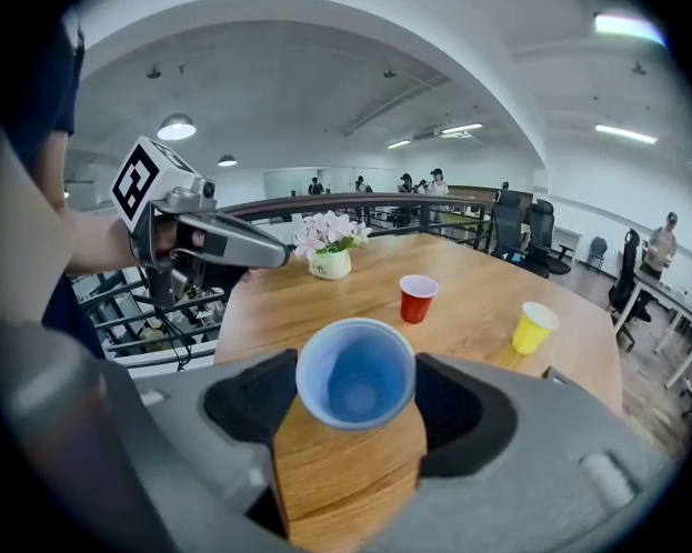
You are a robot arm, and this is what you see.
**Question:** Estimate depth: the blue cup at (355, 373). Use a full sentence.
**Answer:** The blue cup at (355, 373) has a depth from the camera of 11.7 centimeters.

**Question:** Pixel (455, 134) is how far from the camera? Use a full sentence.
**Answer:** Pixel (455, 134) lies at roughly 321.3 centimeters from the camera.

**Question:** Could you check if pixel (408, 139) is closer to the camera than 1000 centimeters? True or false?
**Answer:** true

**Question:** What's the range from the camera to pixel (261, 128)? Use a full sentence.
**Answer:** The estimated depth of pixel (261, 128) from the camera is 354.6 centimeters.

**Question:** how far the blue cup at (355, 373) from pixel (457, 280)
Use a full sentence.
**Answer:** Going straight from the blue cup at (355, 373) to pixel (457, 280) covers 47.4 centimeters.

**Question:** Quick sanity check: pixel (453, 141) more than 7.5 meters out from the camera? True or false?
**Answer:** false

